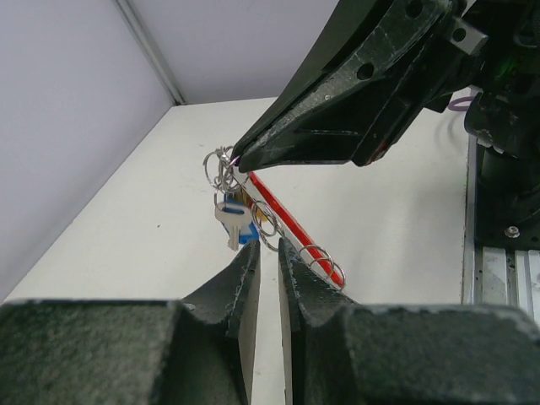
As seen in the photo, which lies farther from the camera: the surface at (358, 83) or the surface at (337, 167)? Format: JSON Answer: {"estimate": "surface at (337, 167)"}
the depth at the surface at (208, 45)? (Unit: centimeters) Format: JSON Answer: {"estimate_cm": 77.8}
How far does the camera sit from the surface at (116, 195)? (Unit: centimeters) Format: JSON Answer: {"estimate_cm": 68.8}
